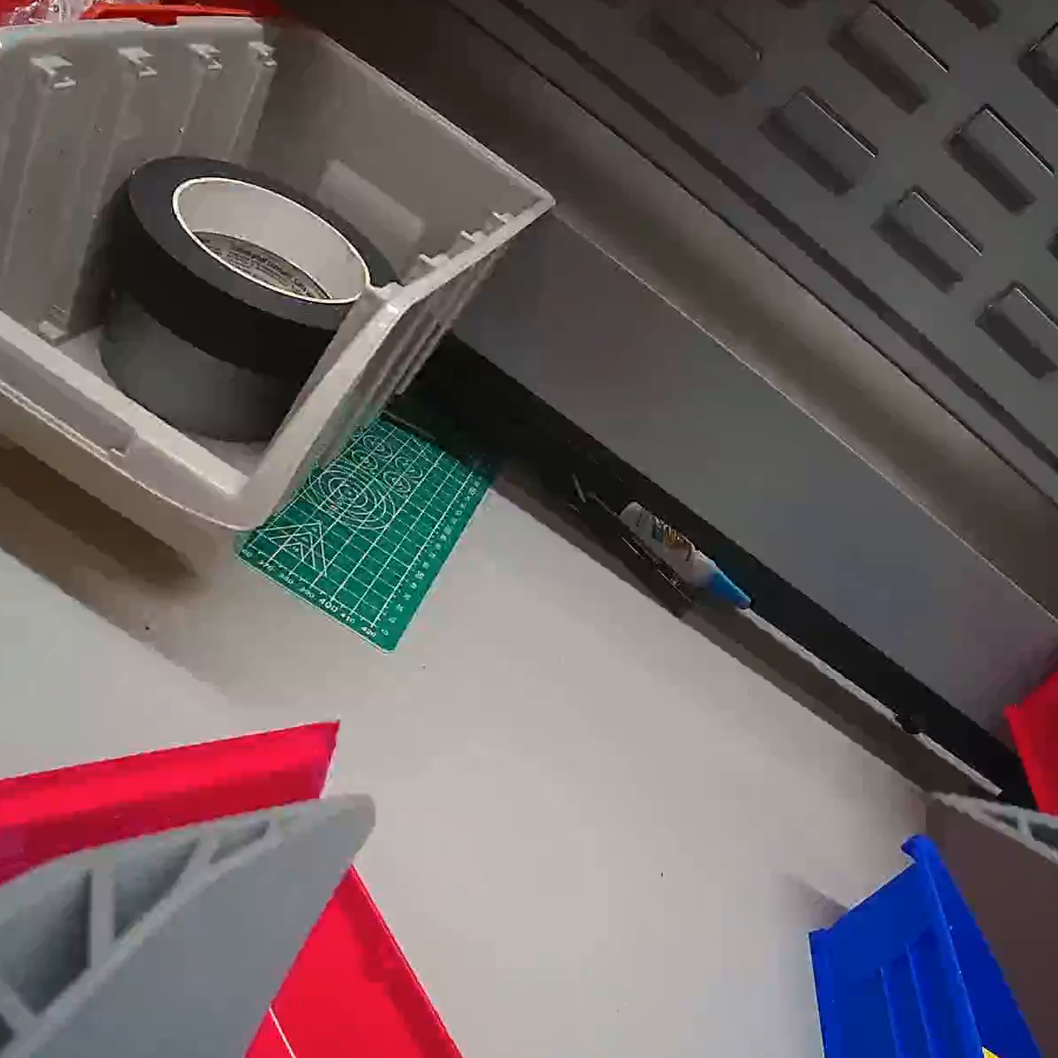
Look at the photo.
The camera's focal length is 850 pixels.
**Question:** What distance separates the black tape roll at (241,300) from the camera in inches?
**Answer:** I'd say 11.0 in.

